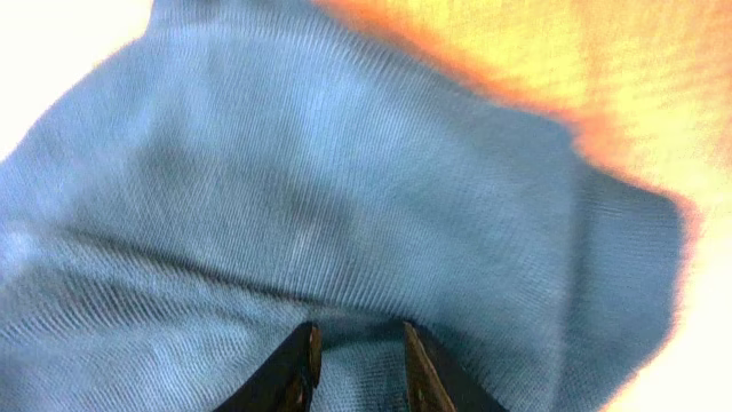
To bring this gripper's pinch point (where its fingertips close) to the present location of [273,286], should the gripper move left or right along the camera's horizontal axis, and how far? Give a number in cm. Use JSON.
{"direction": "left", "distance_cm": 2.8}

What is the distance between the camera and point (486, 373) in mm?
108

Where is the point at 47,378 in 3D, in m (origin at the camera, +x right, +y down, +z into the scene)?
(-0.111, 0.061, 0.129)

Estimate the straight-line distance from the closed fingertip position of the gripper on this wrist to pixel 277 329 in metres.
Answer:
0.035

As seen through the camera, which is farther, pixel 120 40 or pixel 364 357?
pixel 120 40

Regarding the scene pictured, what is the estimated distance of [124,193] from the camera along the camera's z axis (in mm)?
126

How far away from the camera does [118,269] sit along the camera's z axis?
122 millimetres

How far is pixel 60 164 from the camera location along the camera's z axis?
13.2cm

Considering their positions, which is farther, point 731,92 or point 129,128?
point 129,128

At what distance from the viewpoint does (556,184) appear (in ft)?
0.355

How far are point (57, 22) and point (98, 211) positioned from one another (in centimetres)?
8.4

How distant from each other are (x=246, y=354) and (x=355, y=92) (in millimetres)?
90

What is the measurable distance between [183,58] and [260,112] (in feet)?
0.109

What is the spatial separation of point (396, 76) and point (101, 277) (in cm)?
11.6

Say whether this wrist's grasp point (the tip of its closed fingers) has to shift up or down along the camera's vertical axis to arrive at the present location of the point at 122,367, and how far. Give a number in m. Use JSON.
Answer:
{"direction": "down", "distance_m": 0.021}

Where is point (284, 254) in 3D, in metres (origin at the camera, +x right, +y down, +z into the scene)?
(-0.025, 0.016, 0.118)

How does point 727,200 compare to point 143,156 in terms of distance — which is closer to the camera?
point 727,200

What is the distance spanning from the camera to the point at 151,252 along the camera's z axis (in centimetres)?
12.4

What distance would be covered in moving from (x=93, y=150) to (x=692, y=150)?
0.616 ft

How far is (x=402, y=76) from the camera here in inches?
4.47

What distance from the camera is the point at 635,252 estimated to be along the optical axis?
0.104 metres

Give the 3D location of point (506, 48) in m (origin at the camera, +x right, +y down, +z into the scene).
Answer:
(0.043, -0.047, 0.112)

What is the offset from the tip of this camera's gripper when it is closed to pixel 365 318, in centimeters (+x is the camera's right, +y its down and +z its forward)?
(0.1, 0.0, 1.9)

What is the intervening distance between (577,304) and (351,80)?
0.311ft

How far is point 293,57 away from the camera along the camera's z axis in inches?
4.61
